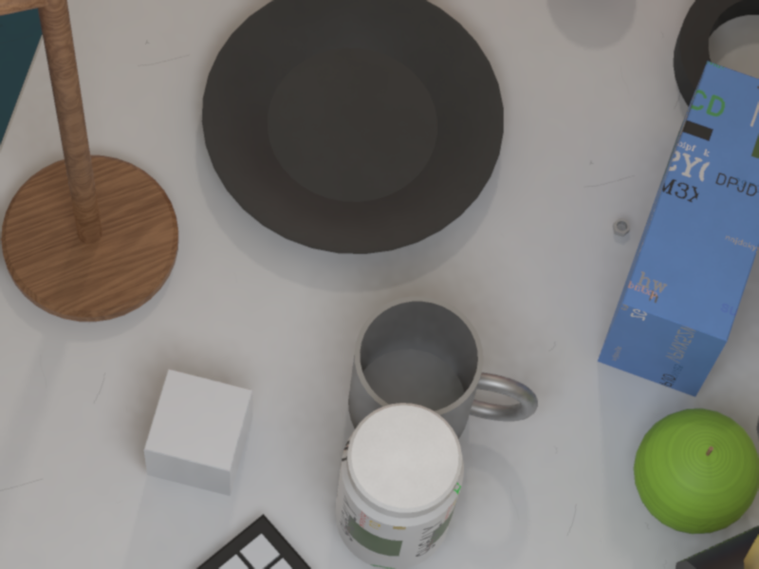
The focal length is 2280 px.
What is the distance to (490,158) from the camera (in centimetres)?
140.9

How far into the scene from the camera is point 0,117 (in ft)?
7.70

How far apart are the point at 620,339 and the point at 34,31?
3.934ft

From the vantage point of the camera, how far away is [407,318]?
132.4cm

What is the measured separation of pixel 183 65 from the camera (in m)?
1.44

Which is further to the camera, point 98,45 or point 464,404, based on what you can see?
point 98,45

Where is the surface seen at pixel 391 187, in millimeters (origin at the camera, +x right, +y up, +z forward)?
(7, 60, 1413)

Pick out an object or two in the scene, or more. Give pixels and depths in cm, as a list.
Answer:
- plate (353,121): 142.8 cm
- mug (428,366): 137.1 cm

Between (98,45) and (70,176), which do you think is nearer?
(70,176)

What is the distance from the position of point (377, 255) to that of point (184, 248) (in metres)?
0.12

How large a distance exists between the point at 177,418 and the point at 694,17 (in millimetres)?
424

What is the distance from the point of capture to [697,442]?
1.30 metres

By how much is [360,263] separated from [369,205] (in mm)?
37

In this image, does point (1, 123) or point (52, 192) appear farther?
point (1, 123)

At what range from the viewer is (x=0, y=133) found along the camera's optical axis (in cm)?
234.1

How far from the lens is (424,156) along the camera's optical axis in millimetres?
1422

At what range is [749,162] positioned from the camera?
4.352 ft

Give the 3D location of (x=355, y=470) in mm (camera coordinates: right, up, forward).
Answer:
(-13, -100, 1224)
